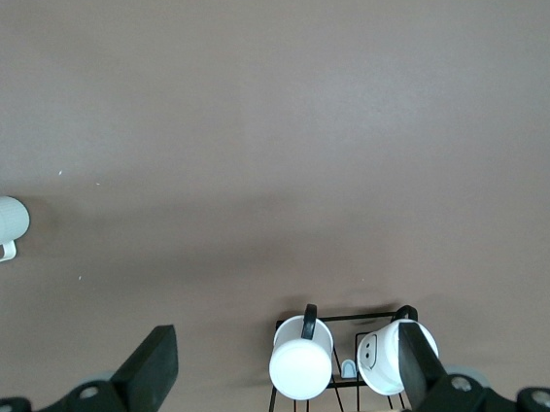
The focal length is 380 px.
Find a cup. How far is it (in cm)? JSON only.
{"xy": [301, 360], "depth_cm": 51.1}
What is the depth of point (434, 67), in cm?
59.4
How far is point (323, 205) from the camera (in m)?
0.62
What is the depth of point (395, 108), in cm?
60.3
